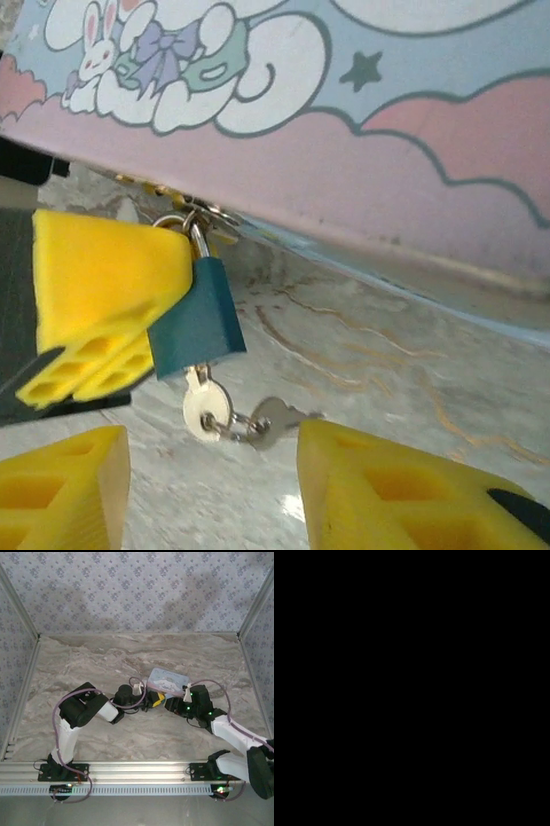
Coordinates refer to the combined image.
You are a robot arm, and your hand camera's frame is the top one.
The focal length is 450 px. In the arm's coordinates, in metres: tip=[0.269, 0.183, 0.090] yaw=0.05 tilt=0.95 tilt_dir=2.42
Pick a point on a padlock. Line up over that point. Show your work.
Padlock: pixel (198, 322)
Spot straight below the gripper: (378, 405)
Error right in the image: about -0.007 m
Error up in the image: about 0.025 m
Image right, in the arm's axes = (cos(yaw), sin(yaw)) = (cos(0.05), sin(0.05)) = (0.999, 0.050)
Image up, in the arm's axes = (-sin(yaw), cos(yaw)) = (-0.050, 0.999)
Move = error right * image right + error up * image up = -0.007 * (0.999, 0.050) + 0.025 * (-0.050, 0.999) = (-0.008, 0.025) m
Target = tip + move = (0.269, 0.183) + (-0.008, 0.025) = (0.261, 0.208) m
Length of the move = sqrt((-0.008)^2 + 0.025^2) = 0.026 m
Lined up already (within 0.02 m)? 0.026 >= 0.02, so no
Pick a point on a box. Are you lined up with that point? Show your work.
Box: pixel (391, 127)
Spot straight below the gripper: (378, 405)
Error right in the image: about 0.047 m
Error up in the image: about 0.049 m
Image right, in the arm's axes = (cos(yaw), sin(yaw)) = (cos(0.05), sin(0.05)) = (0.999, 0.050)
Image up, in the arm's axes = (-sin(yaw), cos(yaw)) = (-0.050, 0.999)
Move = error right * image right + error up * image up = 0.047 * (0.999, 0.050) + 0.049 * (-0.050, 0.999) = (0.045, 0.051) m
Target = tip + move = (0.269, 0.183) + (0.045, 0.051) = (0.314, 0.234) m
Length of the move = sqrt(0.045^2 + 0.051^2) = 0.068 m
Lined up (within 0.02 m)? 0.068 >= 0.02, so no
